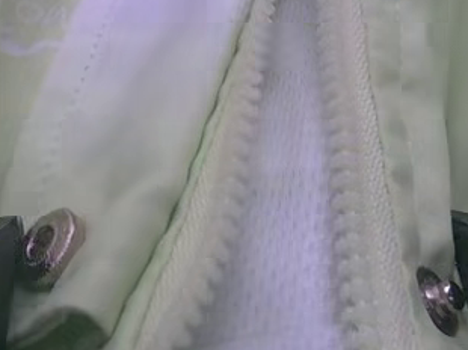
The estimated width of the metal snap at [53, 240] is 1.2 cm.
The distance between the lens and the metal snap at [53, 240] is 8.8 cm.
